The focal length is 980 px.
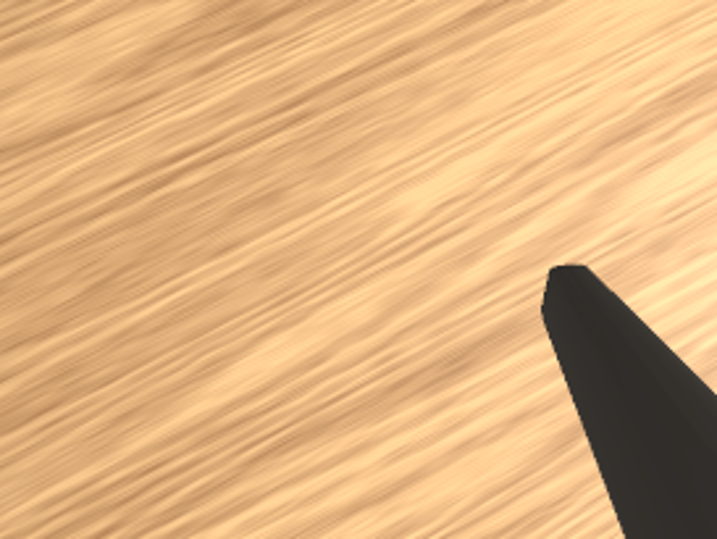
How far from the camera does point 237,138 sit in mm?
318

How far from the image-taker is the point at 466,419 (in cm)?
33.7

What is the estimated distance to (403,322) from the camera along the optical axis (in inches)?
13.06

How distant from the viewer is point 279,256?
0.321 meters

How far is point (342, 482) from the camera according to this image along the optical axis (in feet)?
1.070

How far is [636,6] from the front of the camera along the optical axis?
13.98 inches
